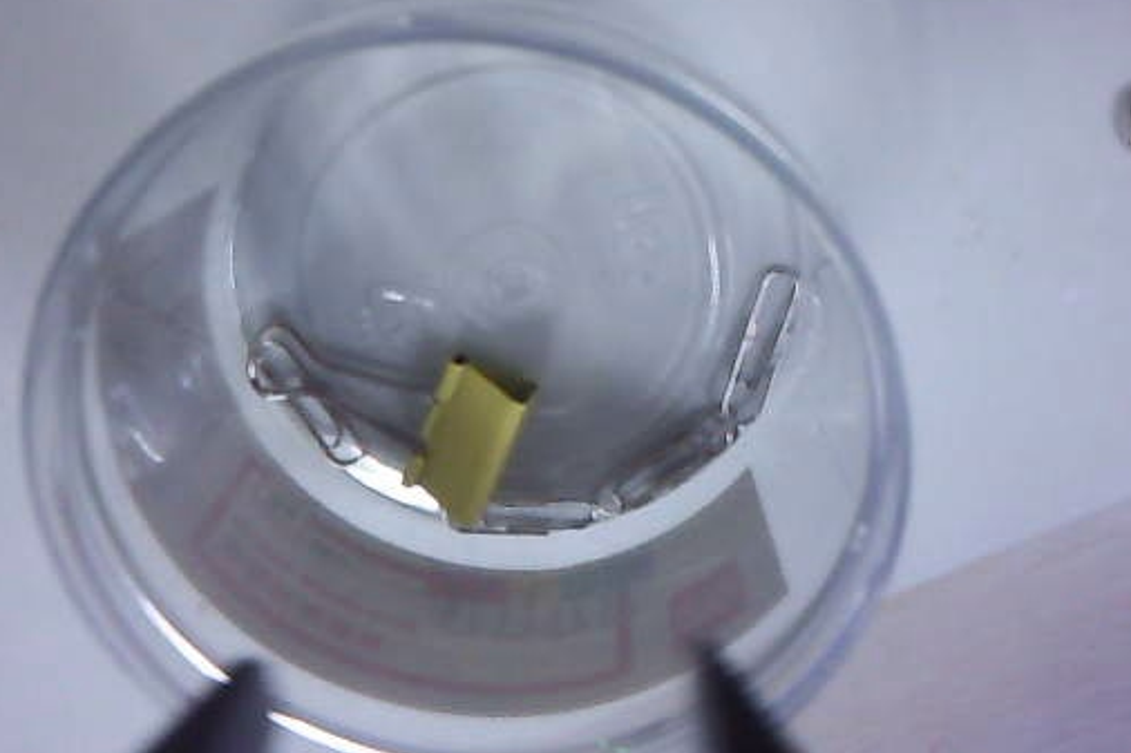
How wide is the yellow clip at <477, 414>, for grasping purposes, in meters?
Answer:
0.016 m
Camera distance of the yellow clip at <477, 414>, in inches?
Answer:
6.8 in
